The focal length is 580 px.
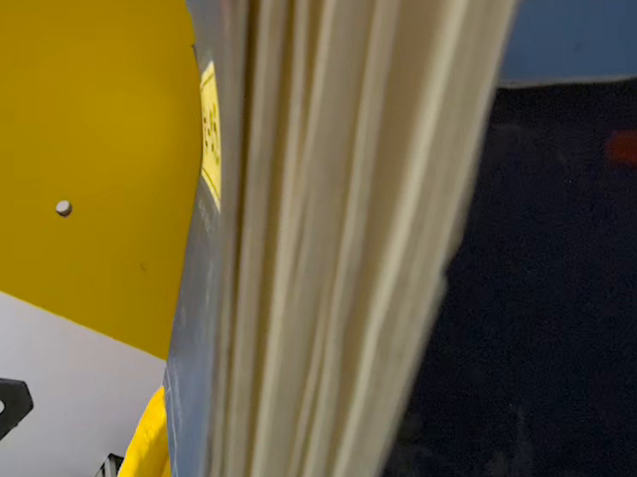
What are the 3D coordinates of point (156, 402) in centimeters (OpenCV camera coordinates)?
(-16.5, 15.4, 56.5)

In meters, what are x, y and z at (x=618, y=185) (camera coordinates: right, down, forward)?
(0.055, -0.009, 0.116)

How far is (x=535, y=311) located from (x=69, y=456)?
72.4cm

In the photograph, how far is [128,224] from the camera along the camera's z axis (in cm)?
22.3

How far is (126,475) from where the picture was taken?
0.528 m

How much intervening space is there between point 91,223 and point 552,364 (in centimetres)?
16.6

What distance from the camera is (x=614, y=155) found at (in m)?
0.118

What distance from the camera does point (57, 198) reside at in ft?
0.677

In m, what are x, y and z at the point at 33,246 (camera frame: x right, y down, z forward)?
(-0.108, 0.002, 0.205)

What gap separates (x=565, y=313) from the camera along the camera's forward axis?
12.0cm

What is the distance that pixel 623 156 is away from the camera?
0.117 m

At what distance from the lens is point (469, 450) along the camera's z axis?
0.131m

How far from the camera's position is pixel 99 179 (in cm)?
21.3

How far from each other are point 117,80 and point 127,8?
0.025m

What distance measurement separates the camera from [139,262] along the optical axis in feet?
0.747
